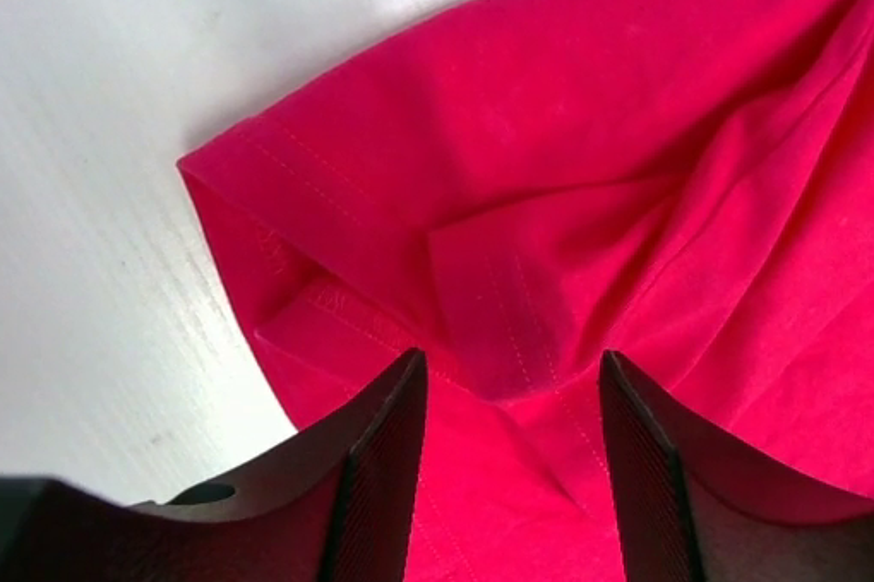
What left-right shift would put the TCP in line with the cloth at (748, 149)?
Right: 6.1 cm
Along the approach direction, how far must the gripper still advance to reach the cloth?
5.6 cm
